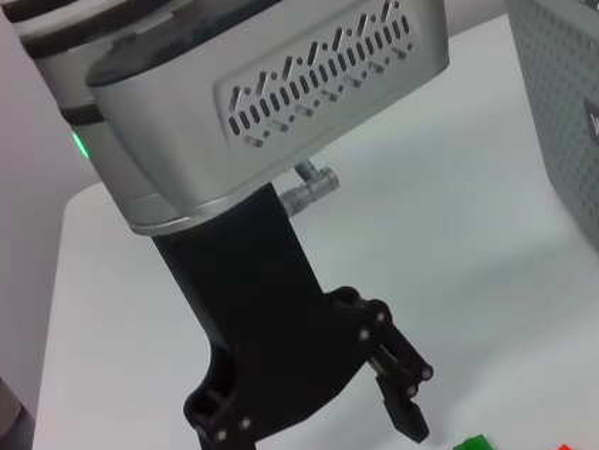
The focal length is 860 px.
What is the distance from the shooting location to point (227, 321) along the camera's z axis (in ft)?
1.01

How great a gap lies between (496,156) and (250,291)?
12.70 inches

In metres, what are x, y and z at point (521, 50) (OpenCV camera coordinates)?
(0.117, -0.092, 0.452)

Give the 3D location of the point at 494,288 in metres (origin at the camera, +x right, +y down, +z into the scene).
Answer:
(0.109, 0.036, 0.473)

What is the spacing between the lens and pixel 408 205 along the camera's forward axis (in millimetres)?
576

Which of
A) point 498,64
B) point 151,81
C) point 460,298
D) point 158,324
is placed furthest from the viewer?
point 498,64

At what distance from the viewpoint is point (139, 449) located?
47.7cm

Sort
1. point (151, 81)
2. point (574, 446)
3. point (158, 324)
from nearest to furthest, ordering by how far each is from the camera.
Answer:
point (151, 81) < point (574, 446) < point (158, 324)

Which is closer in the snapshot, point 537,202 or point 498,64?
point 537,202

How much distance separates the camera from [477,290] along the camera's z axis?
0.48 meters

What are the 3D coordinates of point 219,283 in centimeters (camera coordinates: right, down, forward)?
(-2.8, 2.0, 30.1)

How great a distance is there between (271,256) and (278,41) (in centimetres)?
8.2

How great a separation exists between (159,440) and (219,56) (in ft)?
0.94

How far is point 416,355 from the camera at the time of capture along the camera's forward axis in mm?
370

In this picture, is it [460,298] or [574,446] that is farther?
[460,298]

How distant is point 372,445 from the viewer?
413 millimetres

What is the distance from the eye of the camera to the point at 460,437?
396 millimetres

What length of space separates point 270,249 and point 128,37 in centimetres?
8.5

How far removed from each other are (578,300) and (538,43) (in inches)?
5.24

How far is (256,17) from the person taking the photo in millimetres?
250

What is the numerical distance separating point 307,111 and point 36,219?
0.60 m

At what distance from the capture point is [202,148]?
255 millimetres
